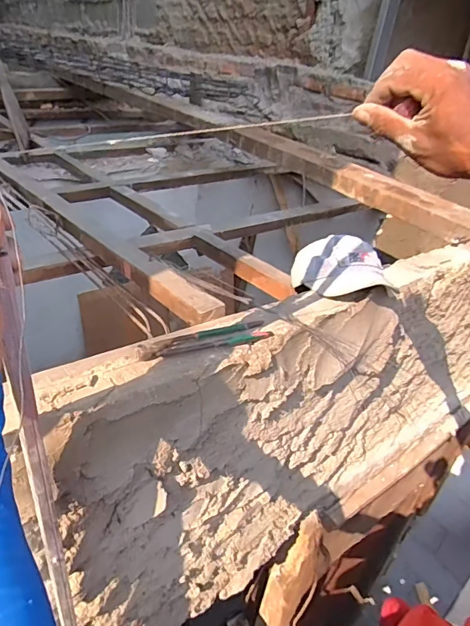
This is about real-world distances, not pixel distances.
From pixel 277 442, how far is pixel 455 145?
591 mm

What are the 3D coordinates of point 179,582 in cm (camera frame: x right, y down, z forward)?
(-11.1, 53.5, 84.7)

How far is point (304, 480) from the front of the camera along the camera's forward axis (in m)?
1.047

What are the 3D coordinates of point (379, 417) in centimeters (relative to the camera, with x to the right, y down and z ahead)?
(38.8, 28.5, 121.2)

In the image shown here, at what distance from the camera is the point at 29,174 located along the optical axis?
1707mm

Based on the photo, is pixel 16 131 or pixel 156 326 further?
pixel 16 131

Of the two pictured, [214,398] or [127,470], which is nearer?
[127,470]

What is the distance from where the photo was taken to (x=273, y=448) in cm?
83.4

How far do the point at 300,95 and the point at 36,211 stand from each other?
1.461 meters

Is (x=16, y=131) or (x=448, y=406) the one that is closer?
(x=448, y=406)

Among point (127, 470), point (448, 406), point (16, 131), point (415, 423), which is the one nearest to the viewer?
point (127, 470)

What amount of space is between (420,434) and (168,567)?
1012 mm

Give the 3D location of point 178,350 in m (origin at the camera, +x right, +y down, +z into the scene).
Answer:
(-0.083, 0.055, 0.643)

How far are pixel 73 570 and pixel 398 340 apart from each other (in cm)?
80.2

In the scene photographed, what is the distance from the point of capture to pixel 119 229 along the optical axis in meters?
1.451

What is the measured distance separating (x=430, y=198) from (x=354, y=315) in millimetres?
634

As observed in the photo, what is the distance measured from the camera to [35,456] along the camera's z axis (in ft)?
1.378

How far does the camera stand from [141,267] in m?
0.905

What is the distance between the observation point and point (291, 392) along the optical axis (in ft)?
2.548

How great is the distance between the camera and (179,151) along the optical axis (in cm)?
215.3

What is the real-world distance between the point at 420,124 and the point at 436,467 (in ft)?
5.878

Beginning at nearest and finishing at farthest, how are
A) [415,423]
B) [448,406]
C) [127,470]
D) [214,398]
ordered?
[127,470] → [214,398] → [415,423] → [448,406]

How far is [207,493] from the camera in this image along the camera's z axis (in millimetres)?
767
